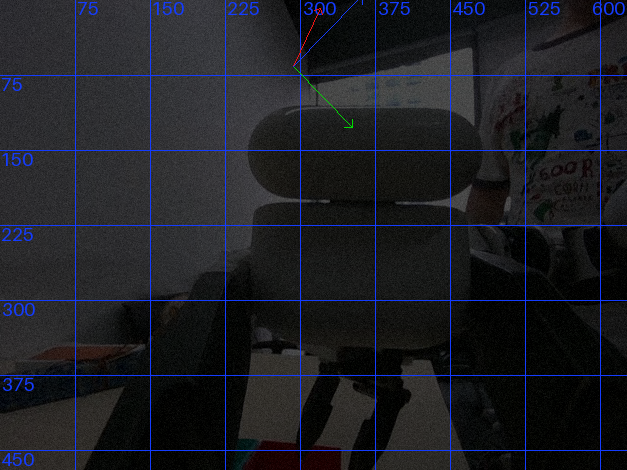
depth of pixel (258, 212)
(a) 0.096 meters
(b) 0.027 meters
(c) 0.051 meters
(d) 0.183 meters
a
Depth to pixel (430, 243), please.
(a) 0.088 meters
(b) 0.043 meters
a
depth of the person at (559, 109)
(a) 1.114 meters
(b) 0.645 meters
b
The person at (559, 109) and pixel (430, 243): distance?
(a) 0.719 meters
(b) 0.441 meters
a
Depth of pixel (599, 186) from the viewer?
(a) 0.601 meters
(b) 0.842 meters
a
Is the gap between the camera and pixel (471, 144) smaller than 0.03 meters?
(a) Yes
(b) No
b
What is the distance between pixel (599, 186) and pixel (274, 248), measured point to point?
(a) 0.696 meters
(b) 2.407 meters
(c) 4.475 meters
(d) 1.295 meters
a
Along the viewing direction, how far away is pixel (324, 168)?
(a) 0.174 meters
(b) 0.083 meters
b
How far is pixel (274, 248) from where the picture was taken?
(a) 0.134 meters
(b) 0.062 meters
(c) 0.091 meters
c
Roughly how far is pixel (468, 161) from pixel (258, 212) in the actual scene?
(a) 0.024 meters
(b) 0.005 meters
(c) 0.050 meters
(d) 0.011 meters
c
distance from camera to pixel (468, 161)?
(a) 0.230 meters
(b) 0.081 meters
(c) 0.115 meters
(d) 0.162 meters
b
